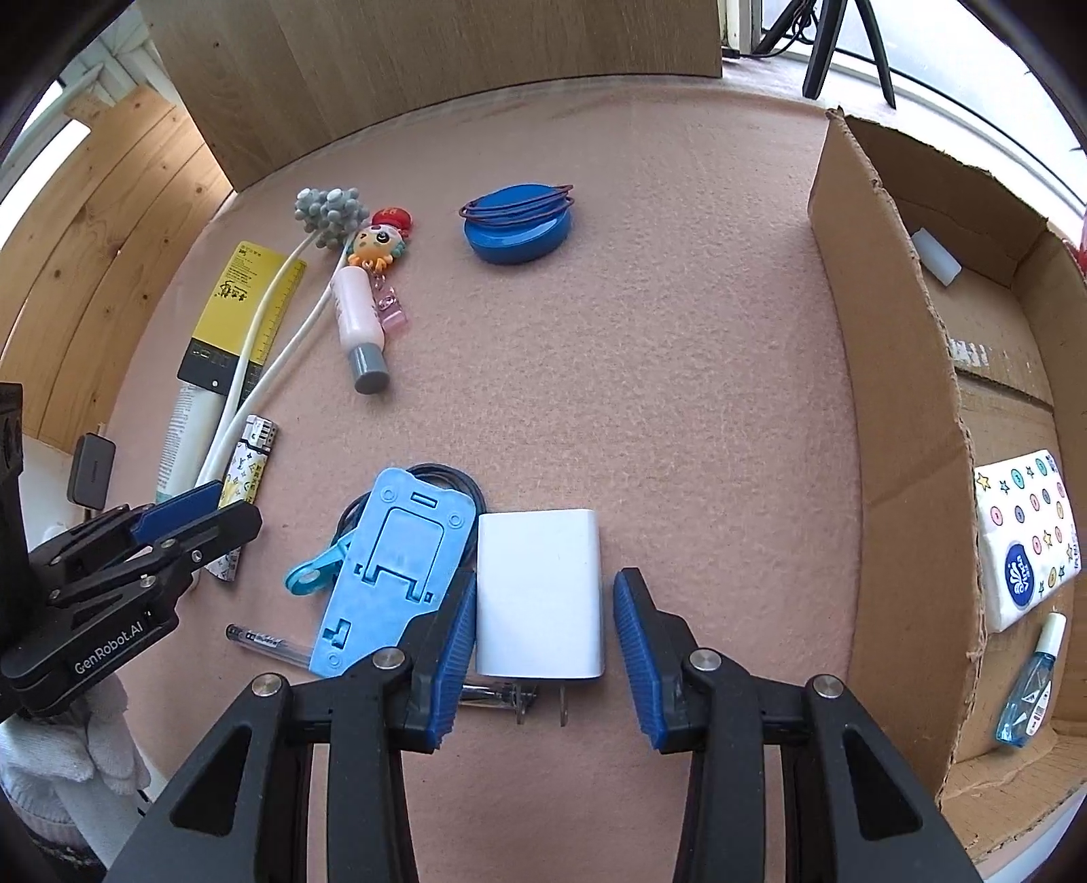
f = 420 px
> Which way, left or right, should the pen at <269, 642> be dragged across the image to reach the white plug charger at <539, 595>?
right
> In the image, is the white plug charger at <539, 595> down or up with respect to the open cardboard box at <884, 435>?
down
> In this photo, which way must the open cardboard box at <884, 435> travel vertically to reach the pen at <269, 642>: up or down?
down
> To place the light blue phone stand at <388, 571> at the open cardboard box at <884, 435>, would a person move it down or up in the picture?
up
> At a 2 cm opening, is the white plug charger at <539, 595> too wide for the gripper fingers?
yes
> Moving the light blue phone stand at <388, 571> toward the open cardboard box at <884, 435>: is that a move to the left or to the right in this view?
right
